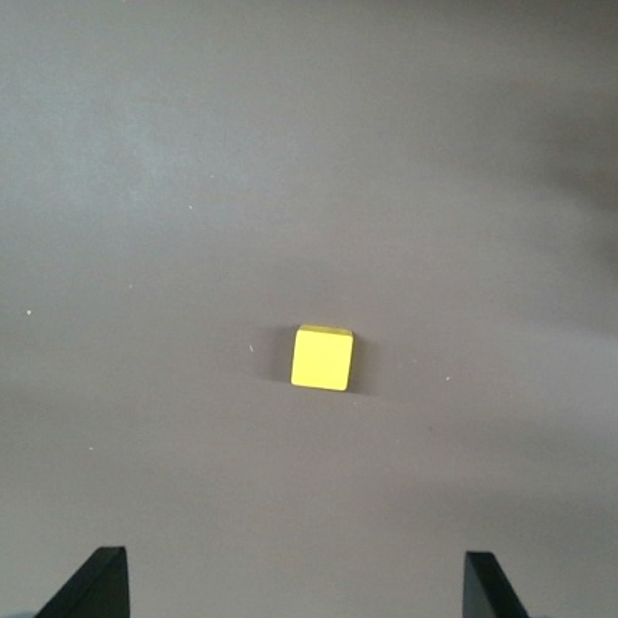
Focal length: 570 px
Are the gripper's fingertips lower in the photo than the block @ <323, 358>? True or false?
True

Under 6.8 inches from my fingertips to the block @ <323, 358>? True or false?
False

